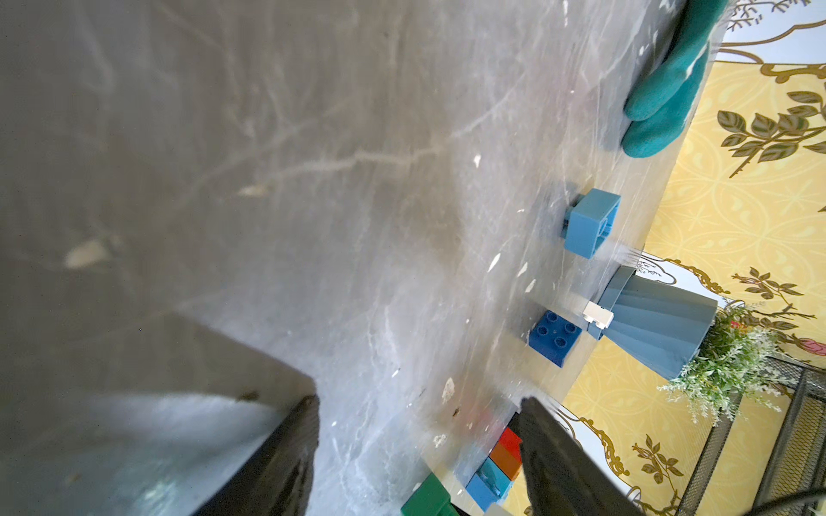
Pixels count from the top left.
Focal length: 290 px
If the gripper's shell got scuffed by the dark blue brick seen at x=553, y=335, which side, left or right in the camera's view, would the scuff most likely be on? right
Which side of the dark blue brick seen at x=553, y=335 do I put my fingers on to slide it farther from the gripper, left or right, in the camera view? left
